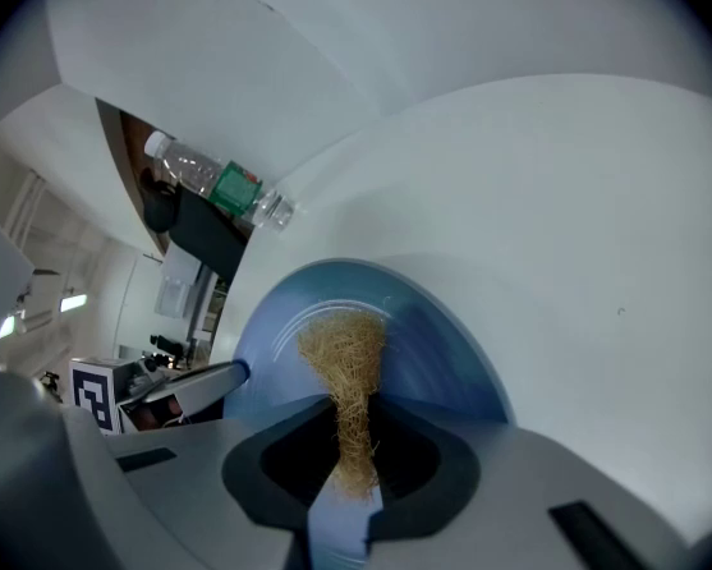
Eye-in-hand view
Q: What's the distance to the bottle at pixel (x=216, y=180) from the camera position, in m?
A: 0.199
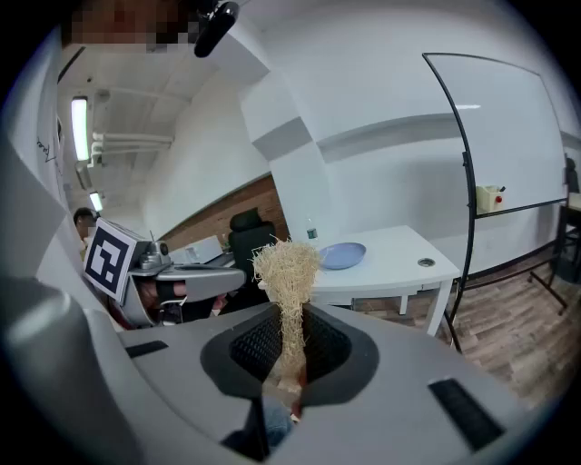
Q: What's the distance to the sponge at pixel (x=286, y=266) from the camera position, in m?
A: 0.106
